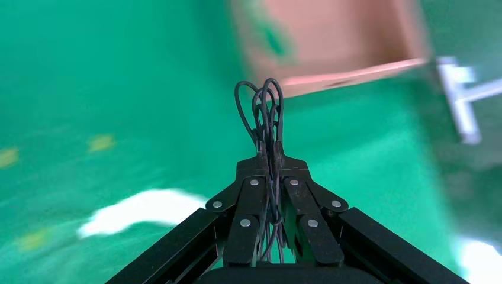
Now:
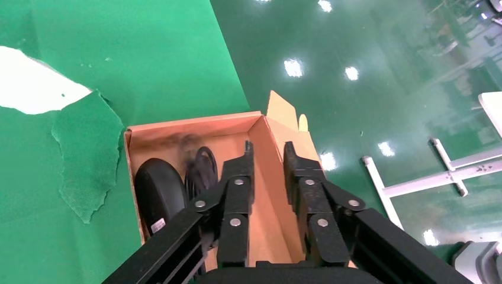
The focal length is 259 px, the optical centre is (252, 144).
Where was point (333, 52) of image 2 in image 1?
out of view
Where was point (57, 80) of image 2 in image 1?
out of view
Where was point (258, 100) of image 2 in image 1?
out of view
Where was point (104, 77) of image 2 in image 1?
out of view
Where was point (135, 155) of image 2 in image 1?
out of view
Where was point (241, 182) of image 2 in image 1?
on the gripper
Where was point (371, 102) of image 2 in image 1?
out of view
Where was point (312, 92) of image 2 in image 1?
out of view
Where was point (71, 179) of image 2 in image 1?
out of view
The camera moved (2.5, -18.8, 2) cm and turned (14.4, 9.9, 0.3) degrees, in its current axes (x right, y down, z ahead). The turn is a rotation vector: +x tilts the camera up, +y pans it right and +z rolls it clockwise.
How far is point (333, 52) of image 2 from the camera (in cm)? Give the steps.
Same point in image 1: out of view, so can't triangulate
Estimated depth ≈ 60.6 cm
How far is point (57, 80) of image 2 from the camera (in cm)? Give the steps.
Same point in image 1: out of view, so can't triangulate
Estimated depth ≈ 30.7 cm
